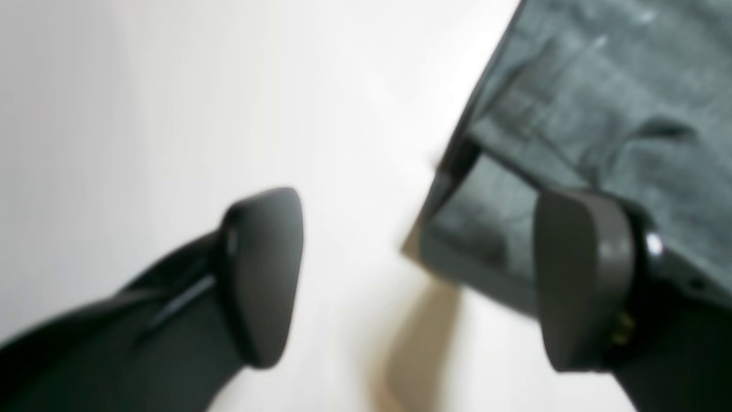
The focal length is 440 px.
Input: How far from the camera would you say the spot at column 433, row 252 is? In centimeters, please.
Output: Approximately 14.5 cm.
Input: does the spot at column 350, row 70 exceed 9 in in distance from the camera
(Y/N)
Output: N.
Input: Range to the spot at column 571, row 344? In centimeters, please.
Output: Approximately 7.6 cm.
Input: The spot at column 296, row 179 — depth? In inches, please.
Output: Approximately 6.2 in.
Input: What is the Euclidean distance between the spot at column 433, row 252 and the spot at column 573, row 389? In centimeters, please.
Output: Approximately 6.8 cm.
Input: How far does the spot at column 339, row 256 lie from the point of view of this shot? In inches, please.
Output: Approximately 5.9 in.
